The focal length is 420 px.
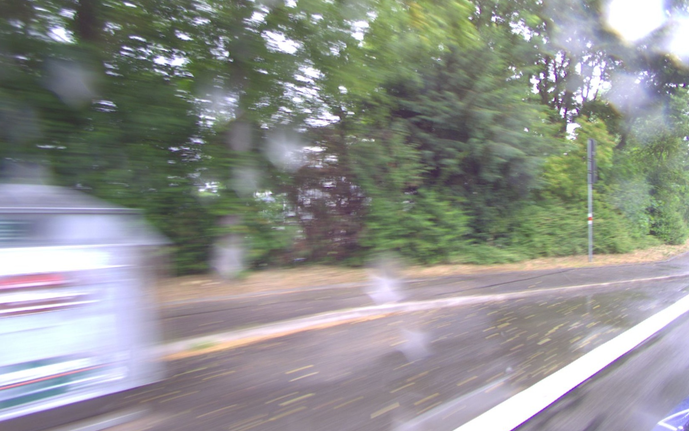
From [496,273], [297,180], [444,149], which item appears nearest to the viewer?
[496,273]

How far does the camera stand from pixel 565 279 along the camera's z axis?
9175 mm

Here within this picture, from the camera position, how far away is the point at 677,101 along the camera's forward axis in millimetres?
20349

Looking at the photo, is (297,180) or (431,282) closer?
(431,282)

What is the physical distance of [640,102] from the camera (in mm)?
16812

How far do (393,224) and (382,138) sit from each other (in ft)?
7.82

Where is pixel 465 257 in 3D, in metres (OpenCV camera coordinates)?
(2.99, 1.01, 10.48)

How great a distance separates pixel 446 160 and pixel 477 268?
2537 millimetres

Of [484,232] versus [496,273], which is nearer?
[496,273]

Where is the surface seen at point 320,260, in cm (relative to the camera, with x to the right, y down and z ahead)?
(-52, 94, 923)

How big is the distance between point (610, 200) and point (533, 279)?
7.75m

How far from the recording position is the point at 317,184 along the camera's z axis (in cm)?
867

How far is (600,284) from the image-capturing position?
9092 mm

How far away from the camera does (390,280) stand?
8.19 metres

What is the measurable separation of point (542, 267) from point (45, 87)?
10.8 m

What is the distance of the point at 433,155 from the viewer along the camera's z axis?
34.3ft

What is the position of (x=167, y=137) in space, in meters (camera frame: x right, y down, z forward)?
(-2.79, -1.17, 6.54)

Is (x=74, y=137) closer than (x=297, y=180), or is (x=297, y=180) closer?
(x=74, y=137)

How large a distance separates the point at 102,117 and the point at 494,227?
30.7 ft

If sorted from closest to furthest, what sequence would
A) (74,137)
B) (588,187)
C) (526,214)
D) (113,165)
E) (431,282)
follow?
(74,137)
(113,165)
(431,282)
(526,214)
(588,187)

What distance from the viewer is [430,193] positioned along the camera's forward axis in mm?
9629

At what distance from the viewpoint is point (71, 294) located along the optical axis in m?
5.85

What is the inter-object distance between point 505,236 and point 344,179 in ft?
16.3
